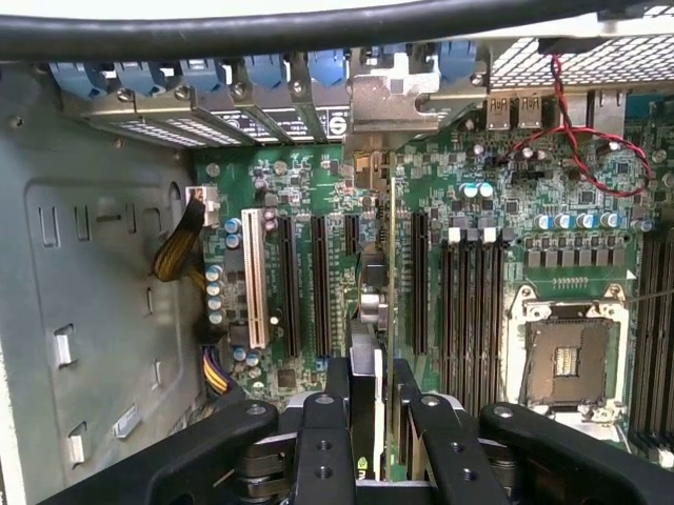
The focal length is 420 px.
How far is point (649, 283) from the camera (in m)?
0.254
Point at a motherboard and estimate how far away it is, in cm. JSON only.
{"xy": [507, 200], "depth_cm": 25.3}
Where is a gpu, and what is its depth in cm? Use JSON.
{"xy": [373, 311], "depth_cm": 14.9}
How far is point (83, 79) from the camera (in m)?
0.131
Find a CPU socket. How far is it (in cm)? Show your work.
Location: (563, 357)
Endpoints: (503, 346), (627, 346)
Size in pixels = 627 - 503 = 124 px
Actual size ≈ 7.9 cm
Depth = focal length * actual size / size in pixels = 420 * 7.9 / 124 = 26.8 cm
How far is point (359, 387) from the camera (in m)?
0.129
